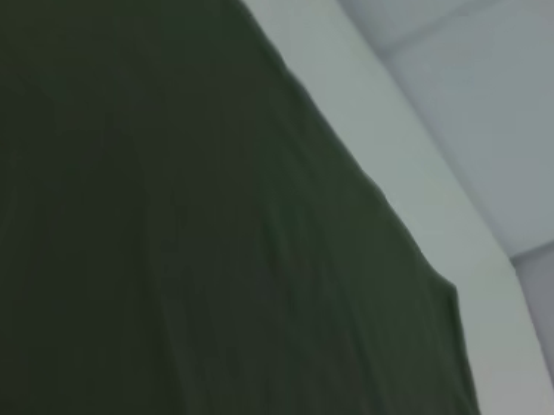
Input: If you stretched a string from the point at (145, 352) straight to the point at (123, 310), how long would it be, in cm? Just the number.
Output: 1.6
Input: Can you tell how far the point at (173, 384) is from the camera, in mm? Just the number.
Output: 303
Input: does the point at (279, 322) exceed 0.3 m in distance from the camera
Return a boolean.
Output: True
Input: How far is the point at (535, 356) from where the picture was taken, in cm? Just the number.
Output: 98.4
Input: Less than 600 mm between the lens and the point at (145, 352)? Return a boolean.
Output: True
